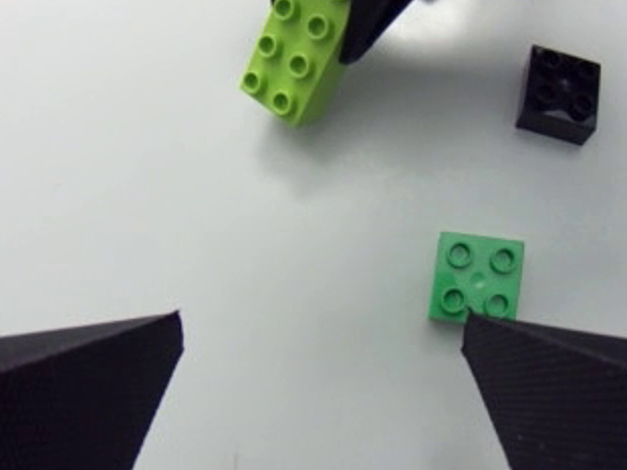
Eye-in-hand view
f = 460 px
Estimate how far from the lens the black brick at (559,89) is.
Around 0.154 m
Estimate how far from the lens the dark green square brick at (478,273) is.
Around 0.152 m
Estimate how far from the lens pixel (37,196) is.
Around 0.231 m
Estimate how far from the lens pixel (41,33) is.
Around 0.256 m
